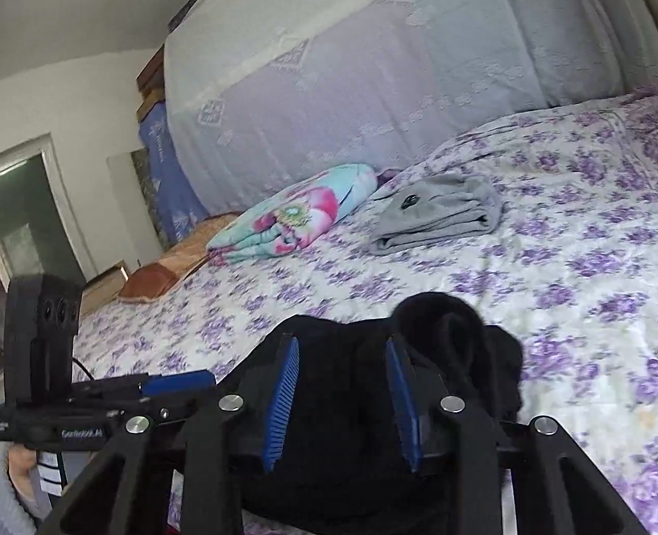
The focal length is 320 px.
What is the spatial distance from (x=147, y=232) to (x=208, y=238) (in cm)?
104.0

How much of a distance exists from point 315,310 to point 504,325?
10.74 inches

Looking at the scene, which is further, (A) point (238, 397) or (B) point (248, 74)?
(B) point (248, 74)

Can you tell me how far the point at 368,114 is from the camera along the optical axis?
0.917 metres

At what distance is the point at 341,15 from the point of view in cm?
78.8

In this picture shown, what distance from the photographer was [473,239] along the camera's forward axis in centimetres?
47.3

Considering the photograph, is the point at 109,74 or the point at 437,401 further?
the point at 109,74

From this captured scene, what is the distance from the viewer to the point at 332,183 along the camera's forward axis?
88.9 cm

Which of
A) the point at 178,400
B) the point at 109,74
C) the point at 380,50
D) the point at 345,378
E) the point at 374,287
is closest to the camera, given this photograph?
the point at 178,400

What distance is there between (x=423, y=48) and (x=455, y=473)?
963 mm

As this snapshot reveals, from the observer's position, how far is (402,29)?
72.1 centimetres

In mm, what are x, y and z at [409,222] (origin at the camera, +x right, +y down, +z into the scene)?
(143, -80, 550)

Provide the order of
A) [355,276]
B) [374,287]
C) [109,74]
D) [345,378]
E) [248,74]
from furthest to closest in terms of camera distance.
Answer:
[109,74]
[248,74]
[355,276]
[374,287]
[345,378]

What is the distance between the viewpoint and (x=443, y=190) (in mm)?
576

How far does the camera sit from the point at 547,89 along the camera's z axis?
570mm

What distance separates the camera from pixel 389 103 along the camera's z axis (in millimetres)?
866

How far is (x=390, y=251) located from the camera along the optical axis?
22.01 inches

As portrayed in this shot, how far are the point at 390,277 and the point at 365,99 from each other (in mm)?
693

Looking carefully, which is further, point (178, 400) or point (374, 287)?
point (374, 287)

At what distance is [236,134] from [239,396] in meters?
1.284

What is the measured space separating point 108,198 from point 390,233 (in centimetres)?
185.6

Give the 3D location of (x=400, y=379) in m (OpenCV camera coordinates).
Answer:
(0.022, 0.035, 0.092)

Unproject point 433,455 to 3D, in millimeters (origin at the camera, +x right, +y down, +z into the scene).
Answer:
(24, 44, 63)
